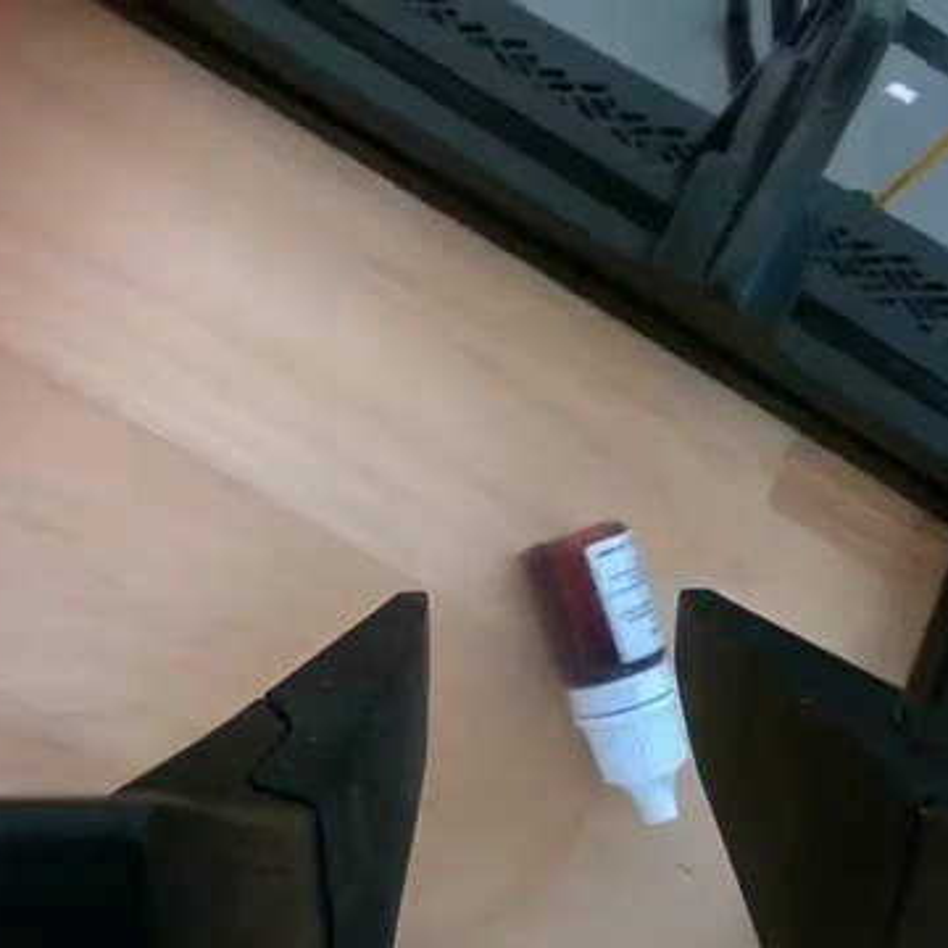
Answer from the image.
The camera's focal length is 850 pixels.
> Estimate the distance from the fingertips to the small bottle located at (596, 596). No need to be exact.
1in
